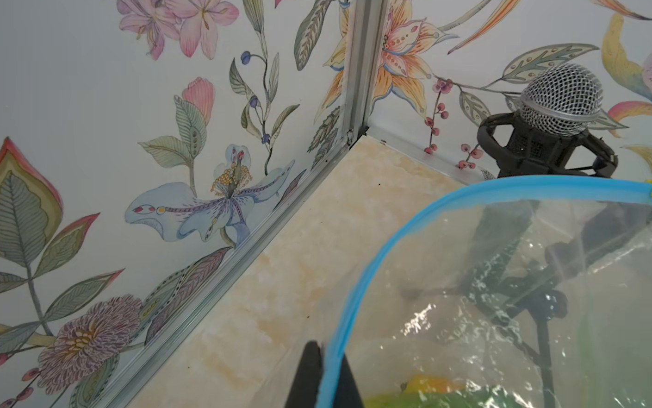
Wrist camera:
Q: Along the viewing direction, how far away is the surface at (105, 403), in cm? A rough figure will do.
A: ~31 cm
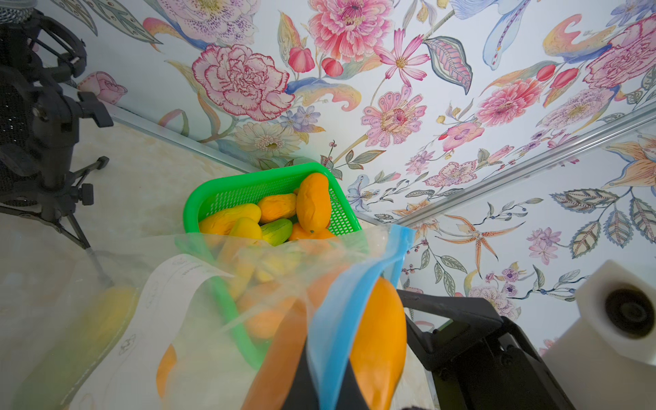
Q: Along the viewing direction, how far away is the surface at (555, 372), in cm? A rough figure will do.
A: ~13 cm
